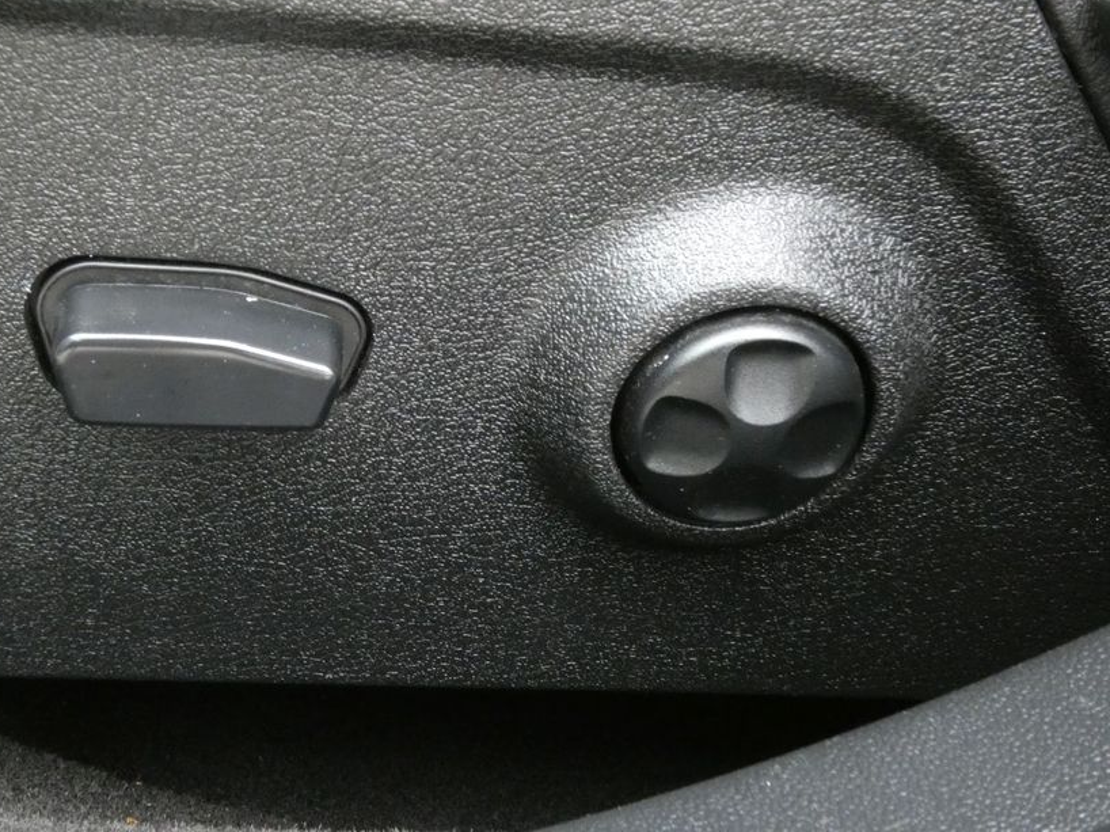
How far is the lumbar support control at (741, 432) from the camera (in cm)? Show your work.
Opposite edges: (614, 418), (868, 418)
Physical size ≈ 4.2 cm
Size in the image = 868 - 614 = 254 px
Focal length ≈ 1560 px
Depth = focal length · physical size / size in the image = 1560 · 4.2 / 254 = 25.8 cm
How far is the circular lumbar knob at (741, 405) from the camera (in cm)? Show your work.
Opposite edges: (614, 418), (868, 418)
Physical size ≈ 4.2 cm
Size in the image = 868 - 614 = 254 px
Depth = focal length · physical size / size in the image = 1560 · 4.2 / 254 = 25.8 cm
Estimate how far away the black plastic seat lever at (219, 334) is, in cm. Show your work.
Opposite edges: (34, 323), (367, 338)
Physical size ≈ 5.7 cm
Size in the image = √((367 - 34)² + (338 - 323)²) = 333 px
Depth = focal length · physical size / size in the image = 1560 · 5.7 / 333 = 26.7 cm
